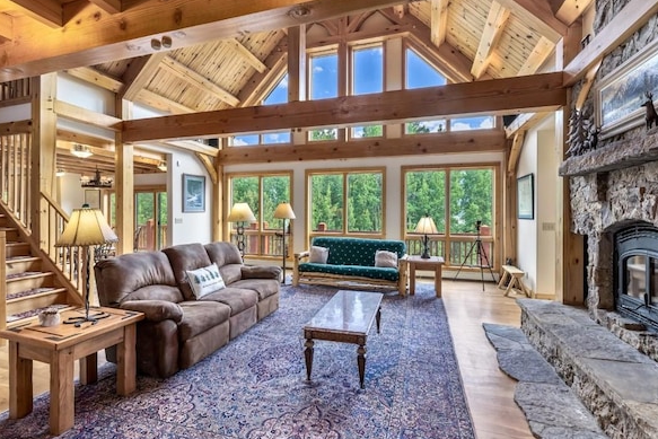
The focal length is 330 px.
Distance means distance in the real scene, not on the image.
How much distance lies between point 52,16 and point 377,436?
384cm

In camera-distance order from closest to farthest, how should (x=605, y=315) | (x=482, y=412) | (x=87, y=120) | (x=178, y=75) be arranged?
(x=482, y=412) → (x=605, y=315) → (x=87, y=120) → (x=178, y=75)

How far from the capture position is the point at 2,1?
258 centimetres

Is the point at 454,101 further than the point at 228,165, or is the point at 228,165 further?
the point at 228,165

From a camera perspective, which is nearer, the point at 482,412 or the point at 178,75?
the point at 482,412

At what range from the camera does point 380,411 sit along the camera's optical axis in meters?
2.24

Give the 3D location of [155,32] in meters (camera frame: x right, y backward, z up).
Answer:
(-1.24, -2.36, 1.34)

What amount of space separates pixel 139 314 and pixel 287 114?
3115mm

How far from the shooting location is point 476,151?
6.26m

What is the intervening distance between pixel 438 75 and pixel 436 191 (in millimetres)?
2246

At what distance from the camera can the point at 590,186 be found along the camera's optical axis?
2969 millimetres

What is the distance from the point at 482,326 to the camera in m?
3.87

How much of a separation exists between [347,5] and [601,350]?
288 centimetres

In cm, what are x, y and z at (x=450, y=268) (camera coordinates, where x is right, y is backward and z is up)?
(239, -653, -94)

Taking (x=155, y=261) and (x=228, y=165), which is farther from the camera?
(x=228, y=165)

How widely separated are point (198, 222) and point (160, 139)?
2648mm

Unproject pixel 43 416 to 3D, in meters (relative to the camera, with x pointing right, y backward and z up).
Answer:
(-1.81, -2.14, -1.25)

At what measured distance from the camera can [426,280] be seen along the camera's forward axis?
6.46 metres

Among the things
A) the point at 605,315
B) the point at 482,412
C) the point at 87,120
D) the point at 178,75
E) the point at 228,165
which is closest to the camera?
the point at 482,412

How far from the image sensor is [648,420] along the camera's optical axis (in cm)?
159

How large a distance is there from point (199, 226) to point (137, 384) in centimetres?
535

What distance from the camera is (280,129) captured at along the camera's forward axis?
4.65 metres

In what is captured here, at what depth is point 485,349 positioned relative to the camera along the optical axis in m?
3.26
